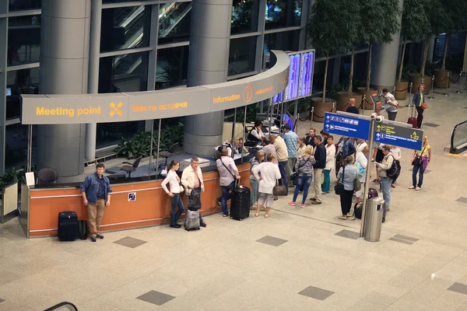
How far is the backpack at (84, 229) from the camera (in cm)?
1729.7
